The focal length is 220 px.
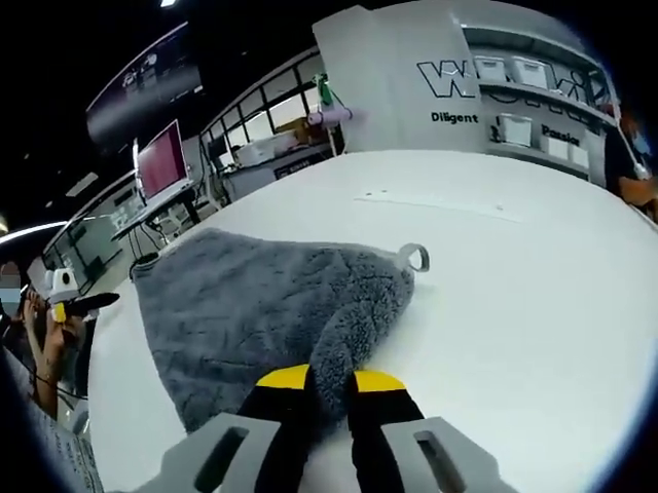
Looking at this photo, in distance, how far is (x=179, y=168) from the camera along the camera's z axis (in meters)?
0.58

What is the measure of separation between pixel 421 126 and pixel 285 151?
1.55 m

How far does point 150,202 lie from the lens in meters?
0.65

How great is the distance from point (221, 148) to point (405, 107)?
3071 mm

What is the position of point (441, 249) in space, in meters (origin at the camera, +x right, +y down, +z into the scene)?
(0.120, -0.015, 0.214)

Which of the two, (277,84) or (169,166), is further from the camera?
(277,84)

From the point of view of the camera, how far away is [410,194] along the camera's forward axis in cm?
35.8

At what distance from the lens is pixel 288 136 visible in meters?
2.21

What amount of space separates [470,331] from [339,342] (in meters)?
0.10

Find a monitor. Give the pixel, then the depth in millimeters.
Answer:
(160, 160), 573 millimeters

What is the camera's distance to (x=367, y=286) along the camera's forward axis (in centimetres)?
14.0

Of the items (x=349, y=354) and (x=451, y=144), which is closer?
(x=349, y=354)

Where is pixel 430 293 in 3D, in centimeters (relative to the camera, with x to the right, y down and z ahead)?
(8.5, 2.6, 17.1)

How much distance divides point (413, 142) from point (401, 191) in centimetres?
221.0

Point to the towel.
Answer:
(247, 308)

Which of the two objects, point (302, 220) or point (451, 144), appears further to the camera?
point (451, 144)

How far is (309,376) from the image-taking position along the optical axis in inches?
3.62

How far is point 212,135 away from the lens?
4545 mm

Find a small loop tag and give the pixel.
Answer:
(417,257)

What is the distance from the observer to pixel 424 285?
7.10 inches
